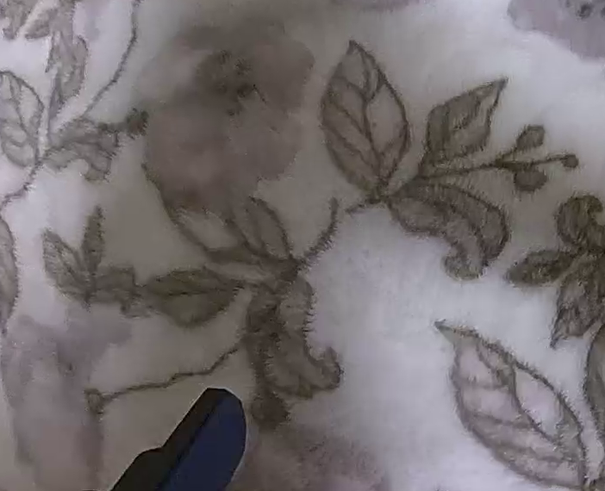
measured distance the point at x=462, y=358 to the point at x=103, y=115 (inches): 5.7
distance from camera to the point at x=180, y=190 (inches): 6.5
depth of the point at x=167, y=79 (inches): 6.9
estimated 3D distance, the point at x=167, y=79 to the point at x=600, y=25 (inches): 5.8
lens-to-point at x=462, y=358 distance (inches): 5.3
the point at x=103, y=115 depth from viewpoint (inches): 7.0
depth of the point at x=419, y=201 (inches): 5.7
the point at x=600, y=25 depth estimate (inches): 5.6
